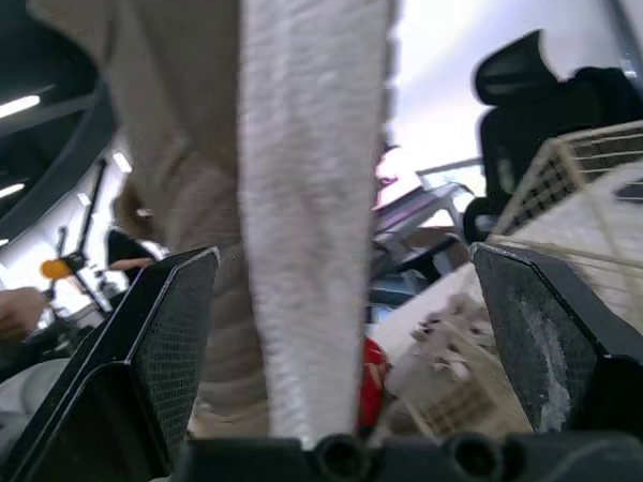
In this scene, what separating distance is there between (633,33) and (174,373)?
1160mm

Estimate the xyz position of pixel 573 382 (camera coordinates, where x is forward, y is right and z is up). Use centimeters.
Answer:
(6.6, 4.0, -2.2)

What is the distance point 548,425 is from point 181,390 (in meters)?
0.065

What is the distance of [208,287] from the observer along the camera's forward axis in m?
0.096

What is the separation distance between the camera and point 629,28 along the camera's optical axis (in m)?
0.888

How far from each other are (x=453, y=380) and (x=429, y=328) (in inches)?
5.08

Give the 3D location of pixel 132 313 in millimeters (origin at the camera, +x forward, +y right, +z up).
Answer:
(68, -31, -12)

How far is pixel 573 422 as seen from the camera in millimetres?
66

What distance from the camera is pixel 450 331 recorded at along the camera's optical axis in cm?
53.5

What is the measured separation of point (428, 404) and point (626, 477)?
399 millimetres

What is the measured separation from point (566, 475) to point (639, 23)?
3.765ft

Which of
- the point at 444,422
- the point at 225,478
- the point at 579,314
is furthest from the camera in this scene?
the point at 444,422

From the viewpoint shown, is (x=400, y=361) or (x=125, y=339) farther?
(x=400, y=361)

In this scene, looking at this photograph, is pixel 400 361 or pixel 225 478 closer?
pixel 225 478

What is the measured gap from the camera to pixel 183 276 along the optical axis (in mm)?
82

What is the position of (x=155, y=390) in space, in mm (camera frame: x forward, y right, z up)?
(66, -26, -24)

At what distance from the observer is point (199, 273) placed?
0.092 metres

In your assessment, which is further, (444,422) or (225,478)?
(444,422)

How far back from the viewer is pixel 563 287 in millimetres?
72

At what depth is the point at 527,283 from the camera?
8.0 cm

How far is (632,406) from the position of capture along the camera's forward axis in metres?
0.060

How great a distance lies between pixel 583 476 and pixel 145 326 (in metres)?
0.060

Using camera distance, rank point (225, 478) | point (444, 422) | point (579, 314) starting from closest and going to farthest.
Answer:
point (225, 478)
point (579, 314)
point (444, 422)
